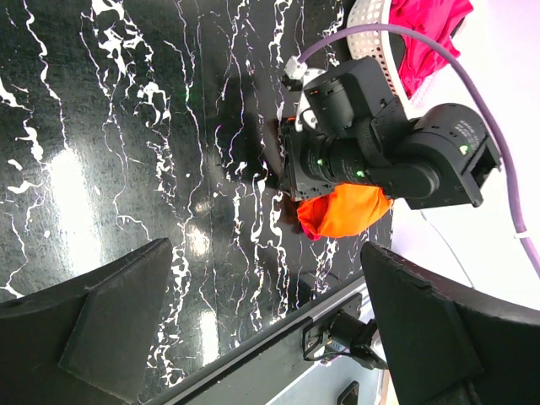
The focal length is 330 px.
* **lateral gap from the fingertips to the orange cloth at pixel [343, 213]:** 10.8 cm to the right
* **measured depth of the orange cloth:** 49.0 cm
